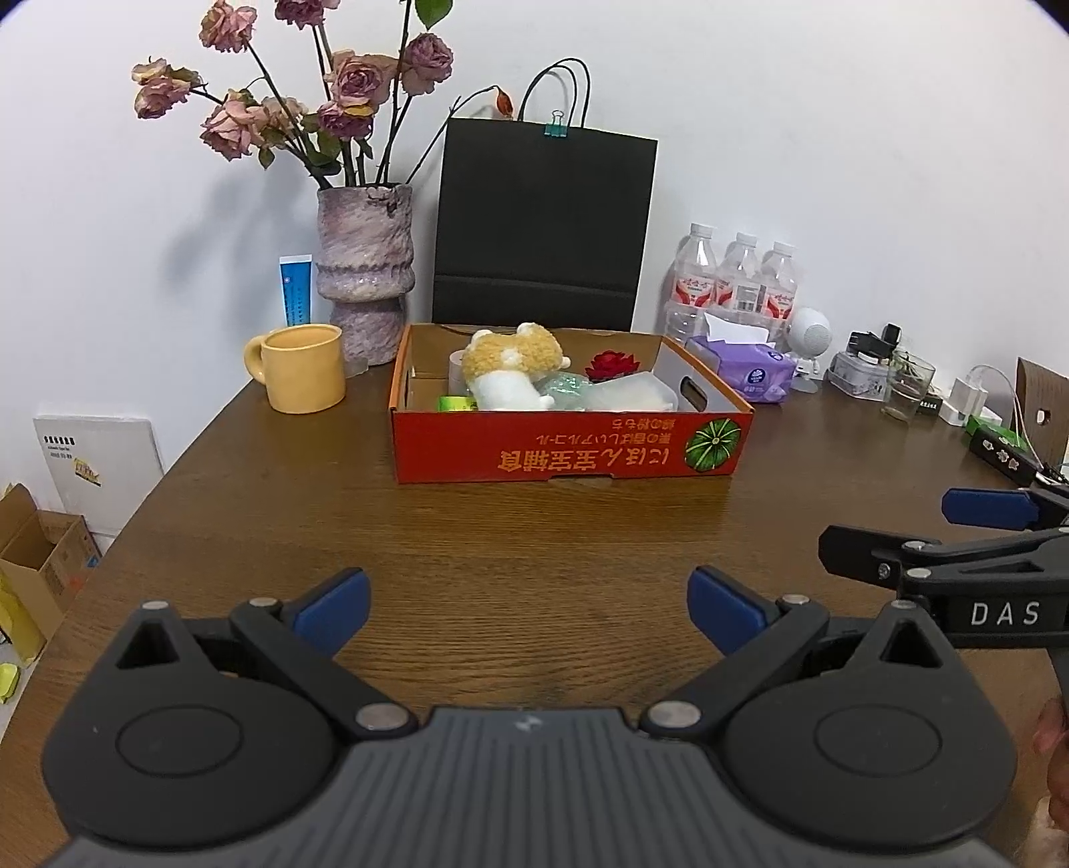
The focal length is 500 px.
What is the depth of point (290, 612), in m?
0.096
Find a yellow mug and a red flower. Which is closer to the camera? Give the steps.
Yellow mug: pixel (298, 360), depth ≈ 48.4 cm
Red flower: pixel (606, 366), depth ≈ 53.9 cm
Depths: 48.4 < 53.9
Answer: yellow mug
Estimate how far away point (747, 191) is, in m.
0.650
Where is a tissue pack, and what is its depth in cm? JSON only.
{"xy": [759, 372], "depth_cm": 62.7}
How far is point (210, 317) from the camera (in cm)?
69.4
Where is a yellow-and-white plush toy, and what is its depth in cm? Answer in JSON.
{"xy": [499, 366], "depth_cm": 46.1}
